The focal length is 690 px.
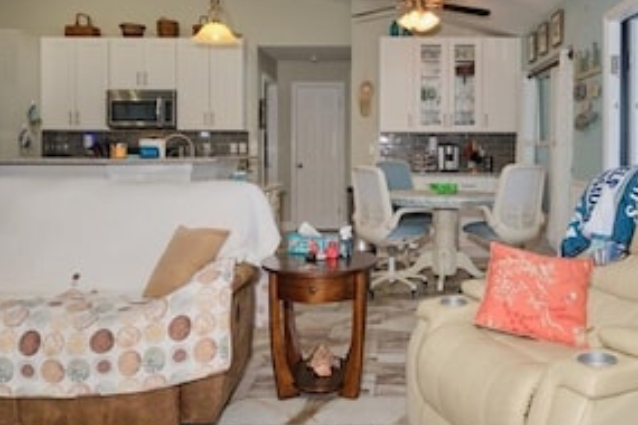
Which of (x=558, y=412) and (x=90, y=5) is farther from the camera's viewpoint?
(x=90, y=5)

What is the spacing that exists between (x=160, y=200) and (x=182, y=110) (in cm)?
462

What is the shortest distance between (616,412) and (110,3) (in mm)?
7911

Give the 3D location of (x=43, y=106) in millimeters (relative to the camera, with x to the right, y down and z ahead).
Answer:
(-3003, -1198, 8080)

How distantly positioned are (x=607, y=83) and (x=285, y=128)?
18.4 ft

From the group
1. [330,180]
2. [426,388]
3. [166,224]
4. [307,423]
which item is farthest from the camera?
[330,180]

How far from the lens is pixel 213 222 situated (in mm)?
3555

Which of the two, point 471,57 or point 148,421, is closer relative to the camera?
point 148,421

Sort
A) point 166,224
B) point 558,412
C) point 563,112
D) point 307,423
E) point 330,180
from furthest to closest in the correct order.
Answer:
point 330,180
point 563,112
point 166,224
point 307,423
point 558,412

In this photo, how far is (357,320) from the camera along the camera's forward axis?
123 inches

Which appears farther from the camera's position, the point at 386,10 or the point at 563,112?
the point at 386,10

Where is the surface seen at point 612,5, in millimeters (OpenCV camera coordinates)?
(1963, -1383, 4344)

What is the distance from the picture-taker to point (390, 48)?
7443mm

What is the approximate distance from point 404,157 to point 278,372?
4960mm

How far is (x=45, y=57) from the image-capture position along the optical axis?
26.3 feet

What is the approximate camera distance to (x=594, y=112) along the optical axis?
487 cm

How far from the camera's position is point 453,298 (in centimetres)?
267

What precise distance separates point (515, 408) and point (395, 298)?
330cm

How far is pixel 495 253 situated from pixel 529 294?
20 cm

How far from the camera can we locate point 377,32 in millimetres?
7866

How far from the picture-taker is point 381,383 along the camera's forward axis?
3388mm

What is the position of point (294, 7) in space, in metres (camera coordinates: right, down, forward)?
(-0.26, -2.42, 8.13)

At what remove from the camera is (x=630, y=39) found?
4.47 meters
